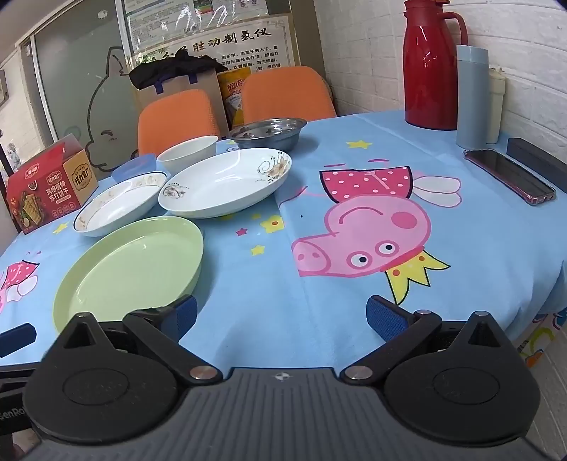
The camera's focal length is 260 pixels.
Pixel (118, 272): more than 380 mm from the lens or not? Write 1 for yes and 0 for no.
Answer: 0
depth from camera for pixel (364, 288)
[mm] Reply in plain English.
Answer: Looking through the camera, pixel (364, 288) is about 187 mm away.
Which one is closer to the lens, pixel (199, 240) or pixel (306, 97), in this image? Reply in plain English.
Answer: From the camera's viewpoint, the closer of pixel (199, 240) and pixel (306, 97) is pixel (199, 240).
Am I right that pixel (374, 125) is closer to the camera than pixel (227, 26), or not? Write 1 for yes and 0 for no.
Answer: 1
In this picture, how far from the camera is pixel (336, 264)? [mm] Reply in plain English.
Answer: The distance between the camera and pixel (336, 264) comes out to 210 mm.
